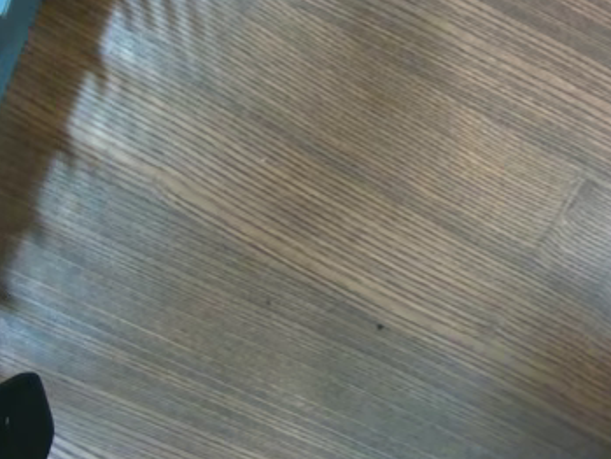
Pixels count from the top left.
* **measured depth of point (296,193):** 24.9 centimeters
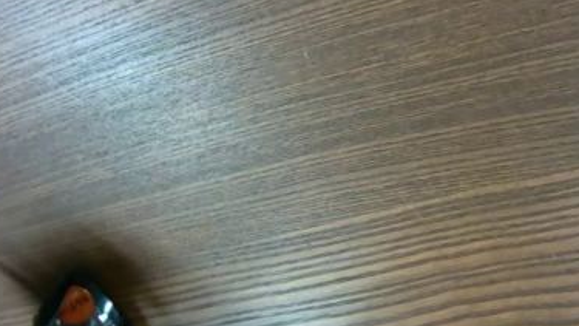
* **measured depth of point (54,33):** 26.4 centimeters
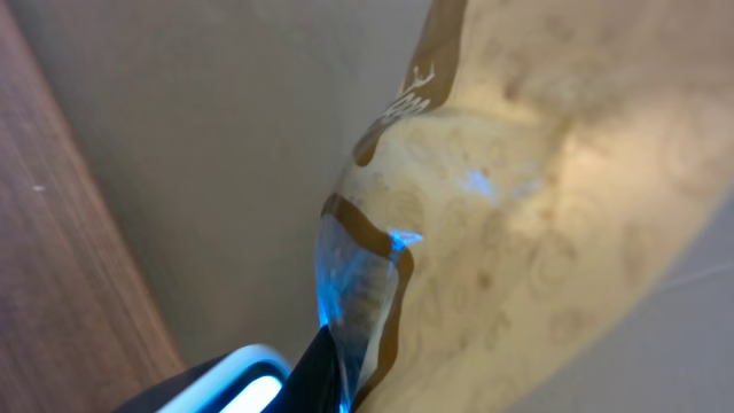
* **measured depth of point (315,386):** 6.3 centimeters
